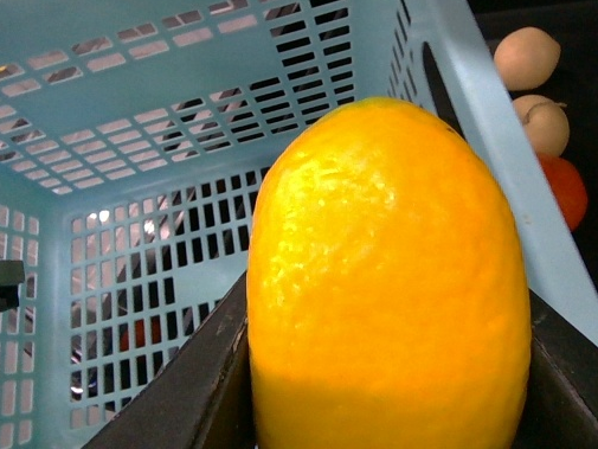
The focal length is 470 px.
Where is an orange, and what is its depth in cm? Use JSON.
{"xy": [386, 288], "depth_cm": 6.5}
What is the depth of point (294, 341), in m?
0.07
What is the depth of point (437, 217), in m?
0.07
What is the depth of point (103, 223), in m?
0.40
